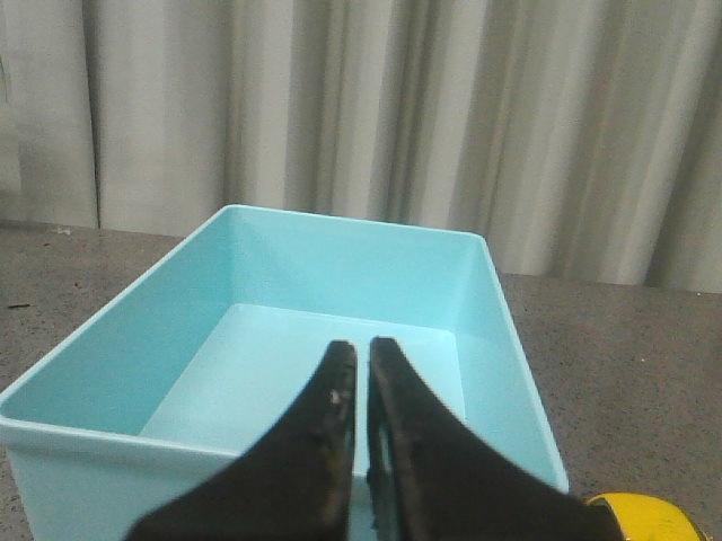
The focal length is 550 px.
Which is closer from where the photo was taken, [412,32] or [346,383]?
[346,383]

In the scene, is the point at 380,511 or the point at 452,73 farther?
the point at 452,73

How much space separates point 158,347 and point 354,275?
0.656 ft

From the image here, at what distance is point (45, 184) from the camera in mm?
665

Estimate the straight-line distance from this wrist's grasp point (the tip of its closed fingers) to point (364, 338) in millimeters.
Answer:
390

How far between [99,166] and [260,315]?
30.8cm

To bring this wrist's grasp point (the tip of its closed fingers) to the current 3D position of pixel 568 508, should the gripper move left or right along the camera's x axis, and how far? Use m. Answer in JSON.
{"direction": "right", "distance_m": 0.022}

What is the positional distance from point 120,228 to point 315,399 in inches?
26.71

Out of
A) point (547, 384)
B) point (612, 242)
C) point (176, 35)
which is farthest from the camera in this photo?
point (612, 242)

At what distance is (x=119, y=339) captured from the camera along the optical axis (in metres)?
0.316

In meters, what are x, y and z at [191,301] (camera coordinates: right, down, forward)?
(-0.130, 0.041, 0.426)

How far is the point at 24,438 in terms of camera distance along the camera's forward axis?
224mm

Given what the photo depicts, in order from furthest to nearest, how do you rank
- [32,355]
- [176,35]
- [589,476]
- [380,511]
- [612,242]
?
[612,242] → [176,35] → [32,355] → [589,476] → [380,511]

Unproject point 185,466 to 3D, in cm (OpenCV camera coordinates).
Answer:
(-7.1, 8.8, 22.6)

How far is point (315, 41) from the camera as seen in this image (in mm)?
632

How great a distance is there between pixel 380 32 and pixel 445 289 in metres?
0.297

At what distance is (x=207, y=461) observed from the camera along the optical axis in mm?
224

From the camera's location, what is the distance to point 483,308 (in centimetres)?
42.3

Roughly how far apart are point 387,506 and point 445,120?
0.604 metres

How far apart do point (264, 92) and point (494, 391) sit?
0.443 metres

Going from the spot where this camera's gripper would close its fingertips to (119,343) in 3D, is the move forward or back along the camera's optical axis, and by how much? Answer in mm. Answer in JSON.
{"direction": "forward", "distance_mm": 200}

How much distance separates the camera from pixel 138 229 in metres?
0.691

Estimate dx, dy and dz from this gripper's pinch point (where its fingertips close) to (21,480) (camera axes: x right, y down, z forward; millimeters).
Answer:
(-142, 65, 119)

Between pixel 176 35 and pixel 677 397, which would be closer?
pixel 677 397

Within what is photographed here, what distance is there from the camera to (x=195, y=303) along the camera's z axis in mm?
437

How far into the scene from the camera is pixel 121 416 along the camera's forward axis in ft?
1.067

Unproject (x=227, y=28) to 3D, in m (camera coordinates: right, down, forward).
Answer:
(-0.152, -0.248, 0.632)
